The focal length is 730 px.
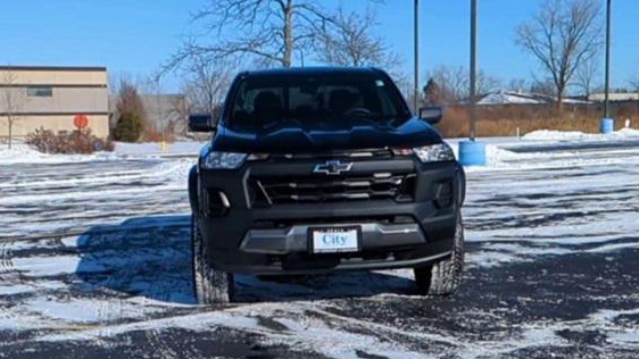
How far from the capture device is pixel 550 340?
181 inches

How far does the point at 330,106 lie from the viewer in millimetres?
6302

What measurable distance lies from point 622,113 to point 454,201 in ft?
210

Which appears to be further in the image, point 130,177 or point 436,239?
point 130,177

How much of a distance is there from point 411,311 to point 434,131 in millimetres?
1348

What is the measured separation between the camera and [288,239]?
4752 millimetres

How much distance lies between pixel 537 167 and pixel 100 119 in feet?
176

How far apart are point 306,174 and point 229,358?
49.5 inches

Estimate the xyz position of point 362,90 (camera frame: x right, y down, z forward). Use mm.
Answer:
(380, -795, 6528)

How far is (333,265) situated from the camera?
4.90 metres

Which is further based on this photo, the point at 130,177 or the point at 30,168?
the point at 30,168

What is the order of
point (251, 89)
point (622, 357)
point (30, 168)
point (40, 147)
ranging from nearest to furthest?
point (622, 357) < point (251, 89) < point (30, 168) < point (40, 147)

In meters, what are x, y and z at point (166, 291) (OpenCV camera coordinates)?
(-1.26, 0.92, 6.04)

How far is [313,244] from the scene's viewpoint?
4.76 meters

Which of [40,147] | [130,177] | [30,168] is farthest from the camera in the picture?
[40,147]

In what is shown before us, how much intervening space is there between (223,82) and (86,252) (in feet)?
87.1

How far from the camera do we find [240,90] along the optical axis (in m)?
6.49

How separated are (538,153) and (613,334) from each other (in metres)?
20.0

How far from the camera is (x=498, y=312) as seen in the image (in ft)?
17.2

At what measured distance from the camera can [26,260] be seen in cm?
765

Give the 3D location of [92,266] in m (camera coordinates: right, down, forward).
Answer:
(-2.24, 0.86, 7.24)

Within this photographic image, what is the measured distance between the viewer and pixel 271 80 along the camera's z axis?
6547 millimetres
